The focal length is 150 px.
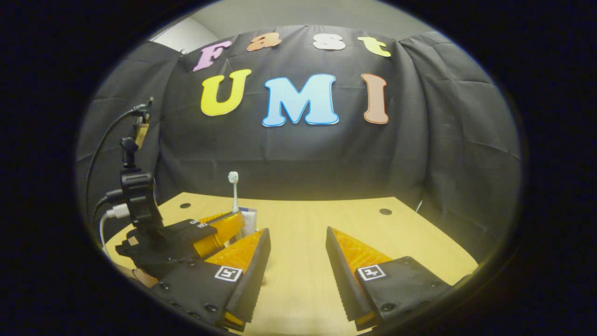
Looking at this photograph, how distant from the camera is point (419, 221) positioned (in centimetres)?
36.9

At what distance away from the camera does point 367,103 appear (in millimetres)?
564

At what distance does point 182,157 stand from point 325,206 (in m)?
0.815

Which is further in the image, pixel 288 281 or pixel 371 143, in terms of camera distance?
pixel 371 143

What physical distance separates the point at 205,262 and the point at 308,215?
0.429m

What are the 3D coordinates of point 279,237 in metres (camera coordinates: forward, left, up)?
(0.344, 0.053, -0.187)

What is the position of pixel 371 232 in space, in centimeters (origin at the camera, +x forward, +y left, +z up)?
(34.9, -19.5, -18.8)

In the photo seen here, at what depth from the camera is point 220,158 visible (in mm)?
663

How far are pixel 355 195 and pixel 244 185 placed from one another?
524mm

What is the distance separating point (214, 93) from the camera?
60.6cm

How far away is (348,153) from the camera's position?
0.622m

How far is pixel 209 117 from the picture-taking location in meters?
0.627

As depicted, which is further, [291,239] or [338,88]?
[338,88]

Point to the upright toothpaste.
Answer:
[250,218]

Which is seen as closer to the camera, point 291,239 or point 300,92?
point 291,239

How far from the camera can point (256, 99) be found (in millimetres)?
614

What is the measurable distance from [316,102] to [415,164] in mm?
613

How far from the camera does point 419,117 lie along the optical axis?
55.7 cm

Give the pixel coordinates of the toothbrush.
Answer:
[233,180]
